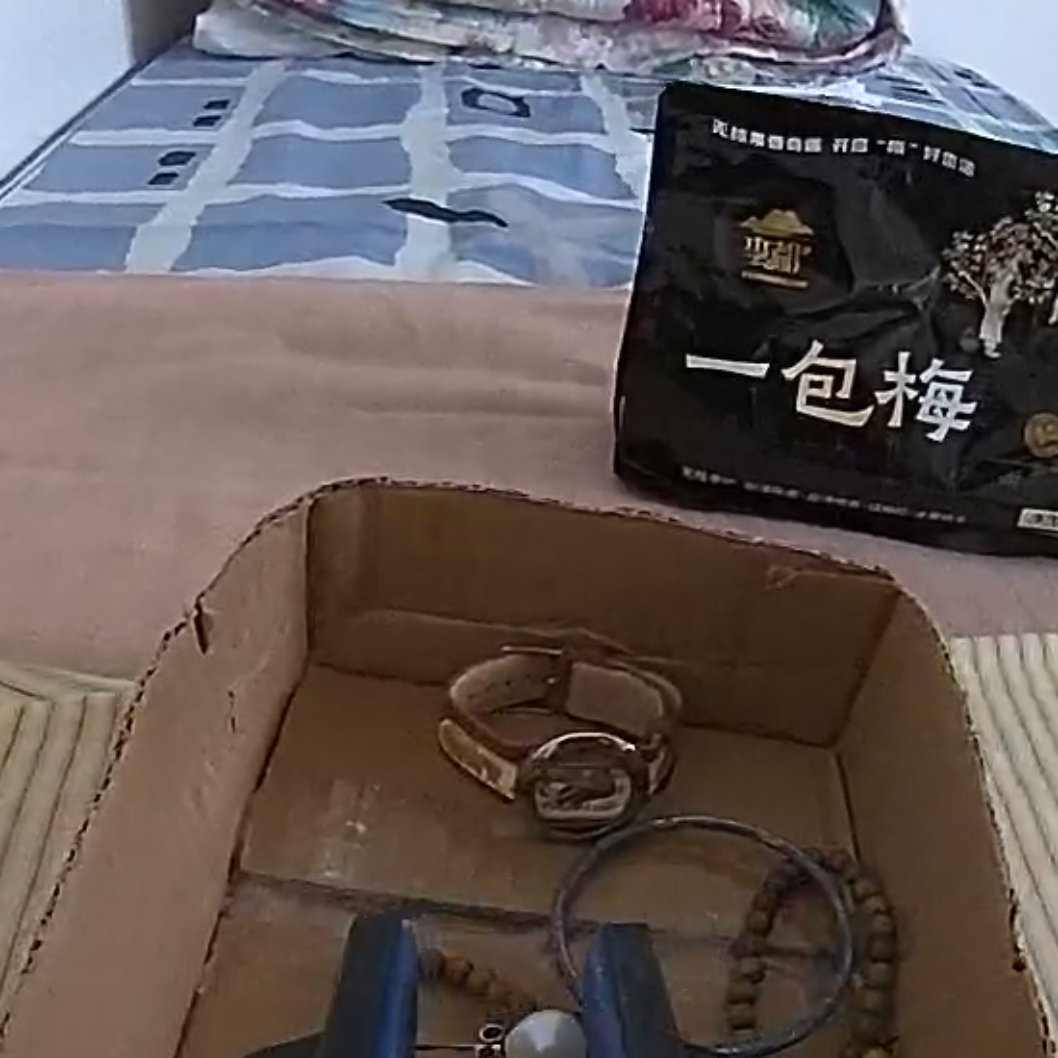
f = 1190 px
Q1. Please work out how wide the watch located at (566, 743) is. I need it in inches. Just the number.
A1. 2.4

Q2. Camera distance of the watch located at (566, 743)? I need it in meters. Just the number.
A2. 0.291

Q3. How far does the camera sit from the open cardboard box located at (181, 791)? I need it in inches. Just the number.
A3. 10.2

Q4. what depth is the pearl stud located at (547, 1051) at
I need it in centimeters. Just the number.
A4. 13.6

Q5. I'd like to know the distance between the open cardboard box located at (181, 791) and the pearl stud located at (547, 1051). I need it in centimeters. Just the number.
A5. 14.6

